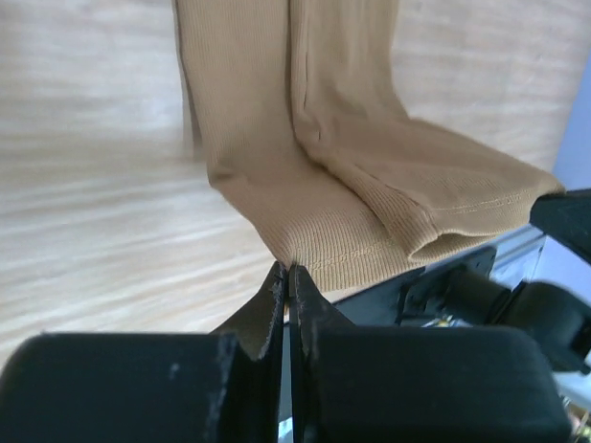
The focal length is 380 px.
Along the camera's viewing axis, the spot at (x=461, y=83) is 35.1 centimeters out.
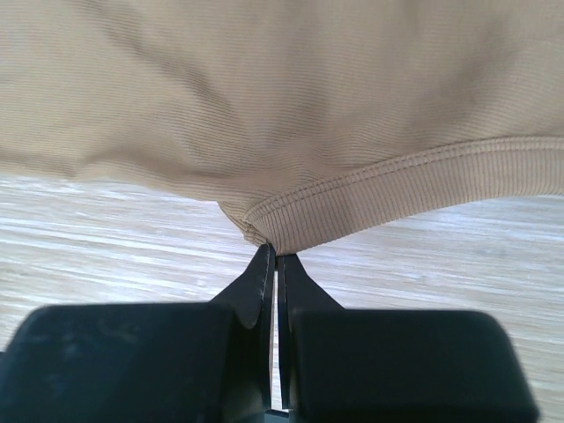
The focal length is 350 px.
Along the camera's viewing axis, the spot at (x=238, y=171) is 18.7 centimeters out.
